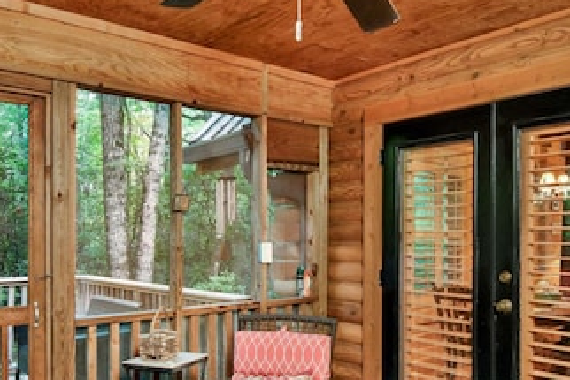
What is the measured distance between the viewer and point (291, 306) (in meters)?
4.16

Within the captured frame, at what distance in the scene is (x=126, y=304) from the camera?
3.35 m

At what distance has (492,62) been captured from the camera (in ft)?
11.2

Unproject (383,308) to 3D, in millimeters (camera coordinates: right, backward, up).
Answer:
(698, -3944, -845)

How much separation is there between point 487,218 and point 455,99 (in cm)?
78

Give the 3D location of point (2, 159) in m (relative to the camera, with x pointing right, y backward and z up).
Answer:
(-1.47, -3.05, 0.15)

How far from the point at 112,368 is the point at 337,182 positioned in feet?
6.97

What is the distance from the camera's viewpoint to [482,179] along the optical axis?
134 inches

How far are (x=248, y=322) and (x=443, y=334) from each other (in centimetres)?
125

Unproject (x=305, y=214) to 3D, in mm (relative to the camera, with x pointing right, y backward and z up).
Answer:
(161, -4364, -200)

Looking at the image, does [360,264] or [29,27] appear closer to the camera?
[29,27]

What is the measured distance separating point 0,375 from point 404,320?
96.7 inches

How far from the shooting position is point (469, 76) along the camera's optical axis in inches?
140

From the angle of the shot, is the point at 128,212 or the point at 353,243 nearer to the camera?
the point at 128,212

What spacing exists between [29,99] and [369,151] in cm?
222

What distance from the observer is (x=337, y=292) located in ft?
14.2

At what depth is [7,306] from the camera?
9.79ft

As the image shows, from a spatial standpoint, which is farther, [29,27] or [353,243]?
[353,243]

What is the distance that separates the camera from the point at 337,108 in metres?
4.48

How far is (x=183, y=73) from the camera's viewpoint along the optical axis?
3647 millimetres

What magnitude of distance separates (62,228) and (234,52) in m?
1.59
